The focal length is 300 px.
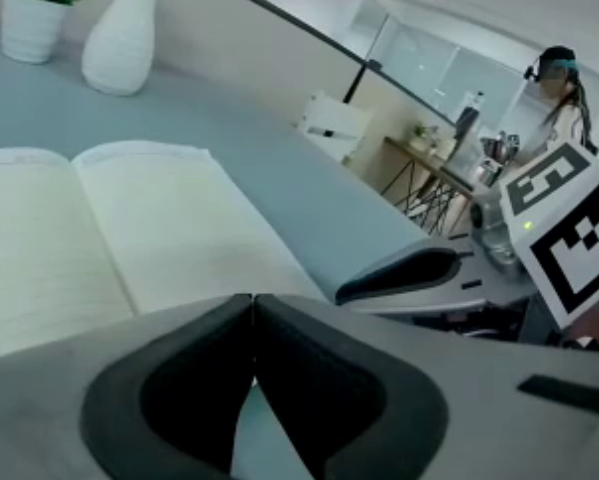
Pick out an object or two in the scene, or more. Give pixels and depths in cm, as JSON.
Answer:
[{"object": "open book", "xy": [54, 248], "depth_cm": 13.8}]

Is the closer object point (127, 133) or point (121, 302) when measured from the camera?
point (121, 302)

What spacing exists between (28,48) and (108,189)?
309 mm

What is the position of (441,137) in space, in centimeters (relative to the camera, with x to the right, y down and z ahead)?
(94.5, -61.5, 183.6)

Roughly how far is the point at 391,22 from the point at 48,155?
5589mm

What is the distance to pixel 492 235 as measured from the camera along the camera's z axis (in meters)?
0.188

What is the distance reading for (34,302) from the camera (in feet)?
0.375

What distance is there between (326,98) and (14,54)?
75.8cm

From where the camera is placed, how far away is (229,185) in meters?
0.307

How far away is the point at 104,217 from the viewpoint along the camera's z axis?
0.183m

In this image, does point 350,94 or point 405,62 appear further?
point 405,62

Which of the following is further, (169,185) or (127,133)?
(127,133)

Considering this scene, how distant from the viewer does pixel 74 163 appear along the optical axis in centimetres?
19.6

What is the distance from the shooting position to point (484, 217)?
196 mm

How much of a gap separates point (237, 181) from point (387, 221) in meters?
0.258

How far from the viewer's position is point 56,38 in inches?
10.86

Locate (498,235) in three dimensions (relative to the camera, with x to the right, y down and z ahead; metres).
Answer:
(0.127, 0.003, 0.184)

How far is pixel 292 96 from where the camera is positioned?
3.009 ft
